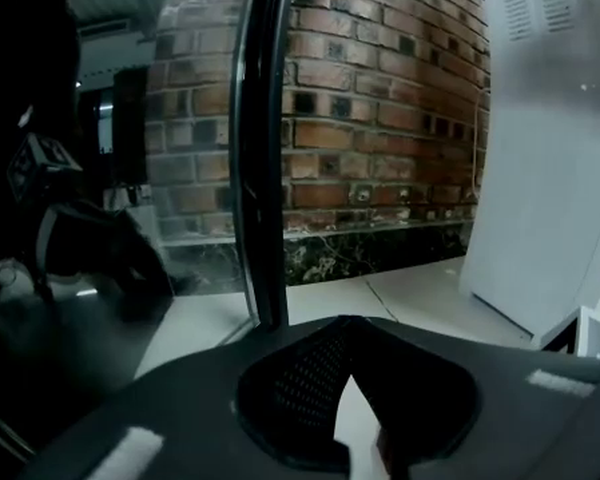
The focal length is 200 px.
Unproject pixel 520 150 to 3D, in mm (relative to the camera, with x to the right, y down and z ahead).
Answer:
(361, -145, 188)

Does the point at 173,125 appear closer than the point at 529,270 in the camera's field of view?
No

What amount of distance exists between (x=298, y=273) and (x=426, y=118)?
1.559 ft

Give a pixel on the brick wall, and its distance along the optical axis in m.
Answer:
(378, 130), 0.365 m

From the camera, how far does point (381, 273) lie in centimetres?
47.8

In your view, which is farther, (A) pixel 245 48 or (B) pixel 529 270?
(B) pixel 529 270

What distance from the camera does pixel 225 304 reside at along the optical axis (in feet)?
1.364

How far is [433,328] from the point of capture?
296 millimetres

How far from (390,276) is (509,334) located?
29.2 centimetres

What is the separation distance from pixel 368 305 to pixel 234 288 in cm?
28.3

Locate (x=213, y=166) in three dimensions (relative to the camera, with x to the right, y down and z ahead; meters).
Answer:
(-0.169, -0.134, 0.366)

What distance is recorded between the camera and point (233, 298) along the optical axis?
432 millimetres

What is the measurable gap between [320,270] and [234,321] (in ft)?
0.669

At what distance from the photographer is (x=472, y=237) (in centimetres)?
32.1

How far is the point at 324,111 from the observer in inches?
13.52

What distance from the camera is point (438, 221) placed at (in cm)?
46.3

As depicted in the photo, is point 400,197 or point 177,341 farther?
point 400,197

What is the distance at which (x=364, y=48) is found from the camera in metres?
0.293
